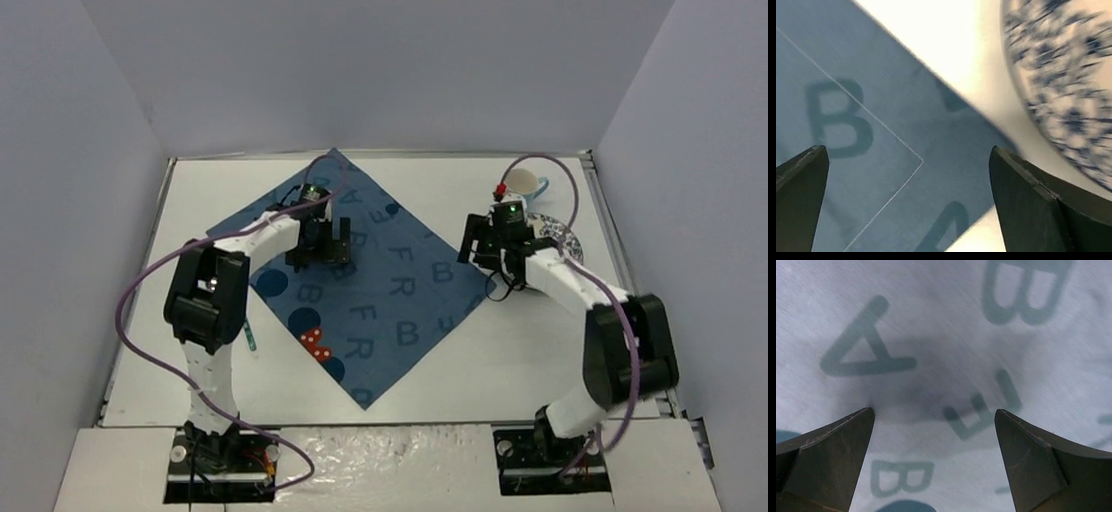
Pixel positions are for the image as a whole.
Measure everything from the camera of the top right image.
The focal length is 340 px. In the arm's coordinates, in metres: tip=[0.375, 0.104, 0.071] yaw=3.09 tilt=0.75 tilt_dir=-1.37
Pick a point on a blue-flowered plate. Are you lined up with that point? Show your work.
Blue-flowered plate: at (1075, 72)
Where the gripper would land if lowered vertically: (934, 123)
Offset right in the picture ≈ 0.081 m
Offset up in the picture ≈ 0.032 m
Picture right, in the arm's axes = (cos(yaw), sin(yaw)) = (cos(3.09), sin(3.09)) = (-0.999, 0.052)
Picture up, in the arm's axes = (-sin(yaw), cos(yaw)) = (-0.052, -0.999)
Move = offset right × picture right + offset up × picture up = 0.081 × (-0.999, 0.052) + 0.032 × (-0.052, -0.999) = (-0.083, -0.028) m
Goal = tip + move = (0.375, 0.104) + (-0.083, -0.028) = (0.292, 0.076) m
Length of the move = √((-0.083)² + (-0.028)²) = 0.088 m
Lined up (within 0.02 m)? 0.088 ≥ 0.02, so no
